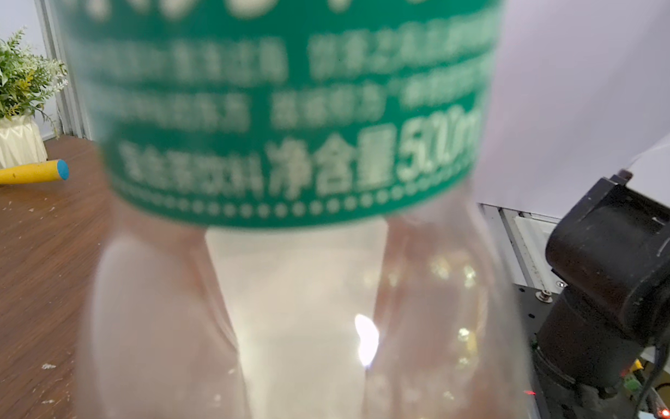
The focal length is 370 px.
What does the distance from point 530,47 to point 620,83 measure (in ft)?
0.391

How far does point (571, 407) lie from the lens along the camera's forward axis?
284mm

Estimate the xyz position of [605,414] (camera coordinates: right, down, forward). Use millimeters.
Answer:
(197, 142, 287)

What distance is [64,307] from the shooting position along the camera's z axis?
289mm

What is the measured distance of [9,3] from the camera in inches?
20.94

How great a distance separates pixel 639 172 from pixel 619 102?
31.1 centimetres

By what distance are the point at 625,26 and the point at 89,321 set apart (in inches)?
25.06

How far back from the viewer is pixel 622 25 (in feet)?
1.596

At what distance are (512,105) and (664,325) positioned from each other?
13.86 inches

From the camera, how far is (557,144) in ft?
1.799

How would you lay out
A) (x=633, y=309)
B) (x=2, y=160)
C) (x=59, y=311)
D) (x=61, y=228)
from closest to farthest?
1. (x=633, y=309)
2. (x=59, y=311)
3. (x=61, y=228)
4. (x=2, y=160)

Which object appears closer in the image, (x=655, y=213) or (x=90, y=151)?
(x=655, y=213)

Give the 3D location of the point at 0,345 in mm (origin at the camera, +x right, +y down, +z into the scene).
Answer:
(-257, 97, 249)

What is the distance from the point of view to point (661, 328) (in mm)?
243

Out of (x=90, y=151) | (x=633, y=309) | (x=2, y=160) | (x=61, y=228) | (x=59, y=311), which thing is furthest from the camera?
(x=90, y=151)

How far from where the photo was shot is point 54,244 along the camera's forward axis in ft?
1.176

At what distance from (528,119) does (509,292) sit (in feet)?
0.833

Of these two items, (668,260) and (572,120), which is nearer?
(668,260)

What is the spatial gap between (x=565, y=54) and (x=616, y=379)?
1.213 ft

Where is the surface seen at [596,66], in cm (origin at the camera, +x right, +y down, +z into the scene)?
(31.9, -16.4, 50.6)

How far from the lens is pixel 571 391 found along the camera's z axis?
303 millimetres

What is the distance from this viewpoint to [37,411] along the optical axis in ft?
0.708

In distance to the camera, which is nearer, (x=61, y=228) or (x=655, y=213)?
(x=655, y=213)
